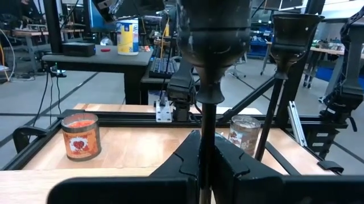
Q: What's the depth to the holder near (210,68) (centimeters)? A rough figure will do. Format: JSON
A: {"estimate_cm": 7}
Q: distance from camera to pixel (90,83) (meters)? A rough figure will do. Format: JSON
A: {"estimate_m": 3.26}
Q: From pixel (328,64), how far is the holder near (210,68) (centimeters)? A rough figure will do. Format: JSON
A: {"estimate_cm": 454}
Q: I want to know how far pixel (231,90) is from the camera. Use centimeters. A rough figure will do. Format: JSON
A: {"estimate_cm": 360}
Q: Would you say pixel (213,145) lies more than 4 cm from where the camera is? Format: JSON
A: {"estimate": true}
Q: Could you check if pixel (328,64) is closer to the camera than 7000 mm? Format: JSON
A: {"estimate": true}
